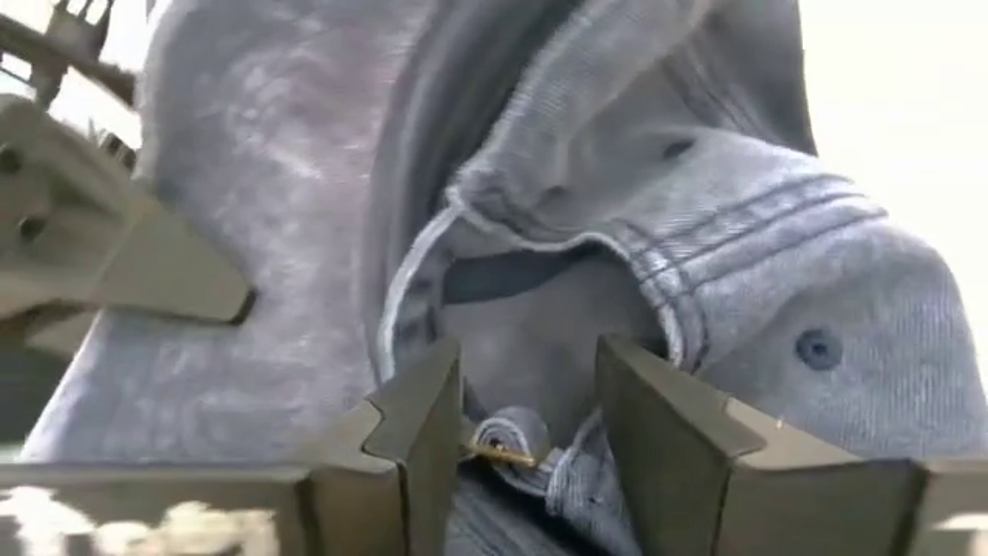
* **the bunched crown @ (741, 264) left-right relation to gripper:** Right
